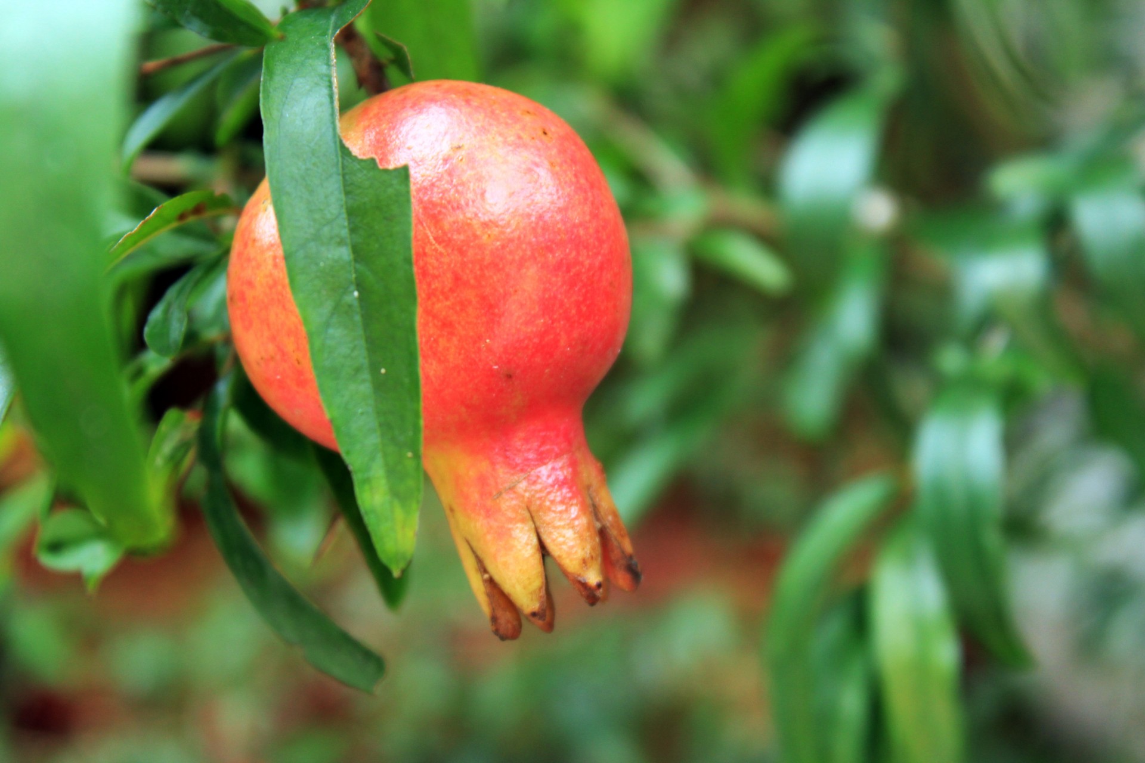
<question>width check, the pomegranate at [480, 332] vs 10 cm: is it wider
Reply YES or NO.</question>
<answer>NO.</answer>
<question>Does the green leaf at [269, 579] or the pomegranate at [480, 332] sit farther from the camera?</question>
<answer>green leaf</answer>
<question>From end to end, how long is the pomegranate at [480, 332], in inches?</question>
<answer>3.0</answer>
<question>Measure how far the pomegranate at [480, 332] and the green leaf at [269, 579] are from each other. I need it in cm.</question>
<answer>7.0</answer>
